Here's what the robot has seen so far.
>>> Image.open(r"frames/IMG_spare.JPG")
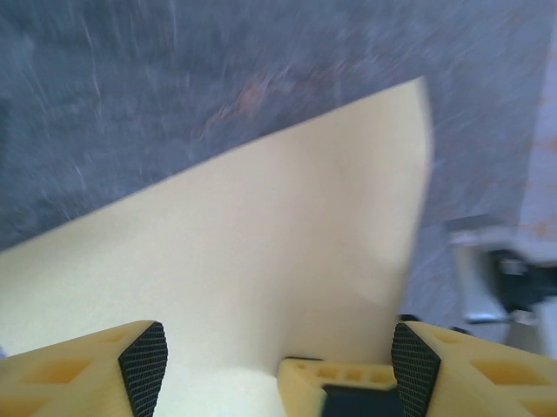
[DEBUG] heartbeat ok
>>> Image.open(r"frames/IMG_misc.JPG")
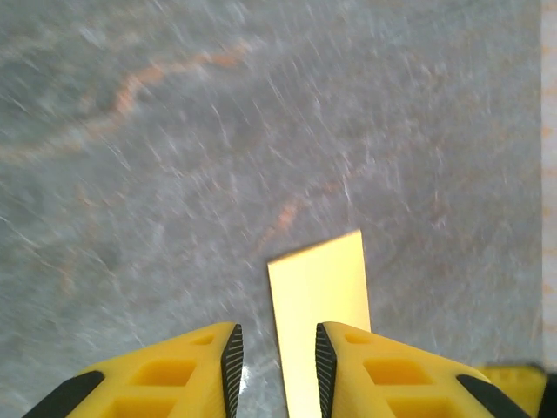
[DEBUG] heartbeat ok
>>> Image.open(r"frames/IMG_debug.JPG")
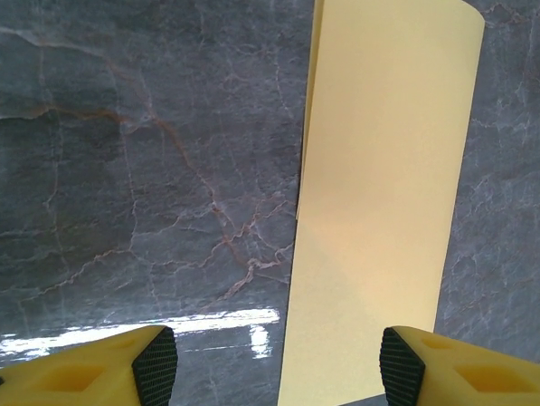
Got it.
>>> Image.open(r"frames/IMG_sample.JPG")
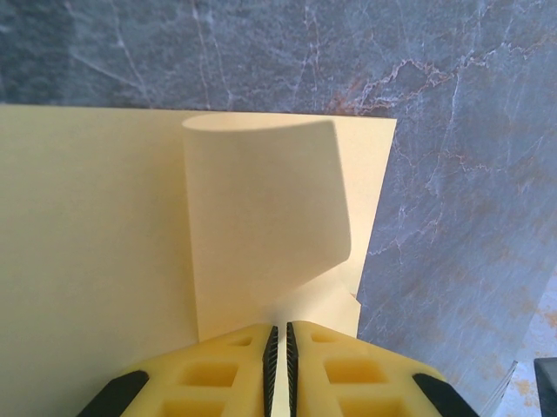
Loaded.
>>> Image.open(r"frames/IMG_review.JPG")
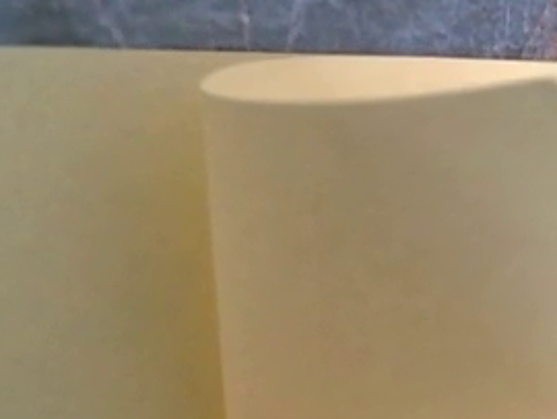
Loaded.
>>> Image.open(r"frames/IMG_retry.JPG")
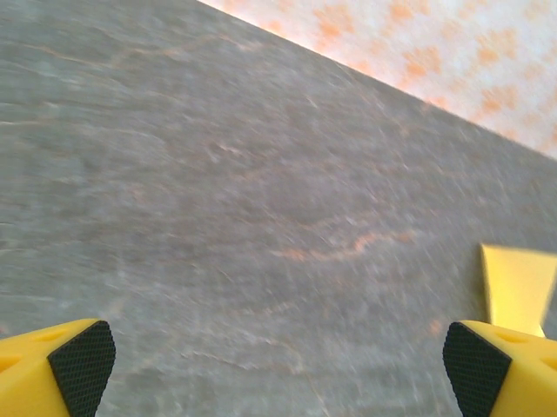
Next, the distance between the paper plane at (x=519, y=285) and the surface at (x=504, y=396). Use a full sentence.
The paper plane at (x=519, y=285) and the surface at (x=504, y=396) sit about 388 millimeters from each other.
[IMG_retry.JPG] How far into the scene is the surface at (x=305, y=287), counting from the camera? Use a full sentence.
The picture puts the surface at (x=305, y=287) at a depth of 321 millimeters.
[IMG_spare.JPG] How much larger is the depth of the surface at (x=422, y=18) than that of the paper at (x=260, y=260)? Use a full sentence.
The depth of the surface at (x=422, y=18) exceeds that of the paper at (x=260, y=260) by 69 millimeters.
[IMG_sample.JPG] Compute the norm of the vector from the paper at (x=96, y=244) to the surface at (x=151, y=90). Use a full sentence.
distance from the paper at (x=96, y=244) to the surface at (x=151, y=90) is roughly 26 millimeters
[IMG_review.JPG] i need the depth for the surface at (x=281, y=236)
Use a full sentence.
The surface at (x=281, y=236) appears at a camera distance of 66 millimeters.
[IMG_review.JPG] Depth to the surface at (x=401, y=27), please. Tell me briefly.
The depth of the surface at (x=401, y=27) is 68 millimeters.
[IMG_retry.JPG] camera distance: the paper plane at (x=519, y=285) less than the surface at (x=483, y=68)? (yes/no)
Yes.
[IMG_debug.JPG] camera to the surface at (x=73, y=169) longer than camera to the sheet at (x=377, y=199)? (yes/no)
No.
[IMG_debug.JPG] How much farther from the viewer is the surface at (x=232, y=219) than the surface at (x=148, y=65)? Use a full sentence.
Depth-wise, the surface at (x=232, y=219) exceeds the surface at (x=148, y=65) by 23 millimeters.
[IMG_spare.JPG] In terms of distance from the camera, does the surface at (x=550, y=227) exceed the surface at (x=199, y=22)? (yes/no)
Yes.
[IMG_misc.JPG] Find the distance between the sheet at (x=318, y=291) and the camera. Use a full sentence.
The camera sees the sheet at (x=318, y=291) at a depth of 239 millimeters.
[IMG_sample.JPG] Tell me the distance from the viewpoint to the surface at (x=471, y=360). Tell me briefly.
The surface at (x=471, y=360) sits 306 millimeters from the camera.
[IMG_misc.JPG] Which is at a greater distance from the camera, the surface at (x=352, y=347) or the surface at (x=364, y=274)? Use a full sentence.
Between the surface at (x=352, y=347) and the surface at (x=364, y=274), the object deeper in the scene is the surface at (x=364, y=274).
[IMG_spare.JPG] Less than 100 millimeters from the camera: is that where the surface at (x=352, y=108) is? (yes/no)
No.
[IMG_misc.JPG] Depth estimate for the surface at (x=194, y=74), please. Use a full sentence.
From the look of it, the surface at (x=194, y=74) is 179 millimeters from the camera.
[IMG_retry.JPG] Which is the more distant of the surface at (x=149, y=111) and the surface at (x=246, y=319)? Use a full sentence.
From the camera's viewpoint, the farther of the surface at (x=149, y=111) and the surface at (x=246, y=319) is the surface at (x=149, y=111).
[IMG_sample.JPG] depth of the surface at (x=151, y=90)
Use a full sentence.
From the look of it, the surface at (x=151, y=90) is 53 millimeters from the camera.
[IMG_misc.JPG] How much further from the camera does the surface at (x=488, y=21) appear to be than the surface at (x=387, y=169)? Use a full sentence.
The additional distance from the camera to the surface at (x=488, y=21), beyond the surface at (x=387, y=169), is 129 millimeters.
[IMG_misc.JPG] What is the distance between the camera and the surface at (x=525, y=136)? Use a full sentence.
The distance from the camera to the surface at (x=525, y=136) is 510 millimeters.
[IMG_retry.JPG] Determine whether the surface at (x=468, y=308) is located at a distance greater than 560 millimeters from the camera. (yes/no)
No.
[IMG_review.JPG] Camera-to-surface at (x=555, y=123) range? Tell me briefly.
The camera depth at the surface at (x=555, y=123) is 79 millimeters.
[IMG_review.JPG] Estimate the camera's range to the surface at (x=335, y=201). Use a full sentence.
The surface at (x=335, y=201) appears at a camera distance of 68 millimeters.
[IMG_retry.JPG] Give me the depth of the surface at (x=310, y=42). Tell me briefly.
The camera depth at the surface at (x=310, y=42) is 483 millimeters.
